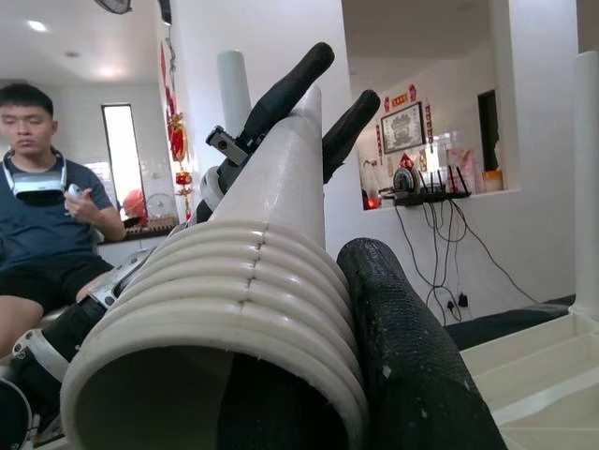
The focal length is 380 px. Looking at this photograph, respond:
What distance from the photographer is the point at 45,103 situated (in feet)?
4.27

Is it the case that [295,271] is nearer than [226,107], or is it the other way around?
[295,271]

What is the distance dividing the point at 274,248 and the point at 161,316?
2.2 cm

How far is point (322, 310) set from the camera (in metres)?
0.06

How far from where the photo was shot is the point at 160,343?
0.202 feet

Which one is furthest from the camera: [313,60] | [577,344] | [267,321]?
[577,344]

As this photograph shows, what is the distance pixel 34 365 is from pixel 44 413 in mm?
36

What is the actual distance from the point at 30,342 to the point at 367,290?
317 mm

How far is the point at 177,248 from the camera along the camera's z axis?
0.230 ft

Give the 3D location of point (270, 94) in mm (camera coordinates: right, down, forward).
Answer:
(-18, -79, 236)

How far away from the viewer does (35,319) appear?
963mm

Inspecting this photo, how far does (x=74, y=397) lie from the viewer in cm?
6.5

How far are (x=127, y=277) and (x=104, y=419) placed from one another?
0.26 metres

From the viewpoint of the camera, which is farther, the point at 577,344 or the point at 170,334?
the point at 577,344

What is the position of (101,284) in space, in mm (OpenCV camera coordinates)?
(-164, 52, 313)

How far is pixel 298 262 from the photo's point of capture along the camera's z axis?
66mm

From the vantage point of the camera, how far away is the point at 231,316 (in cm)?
6.1
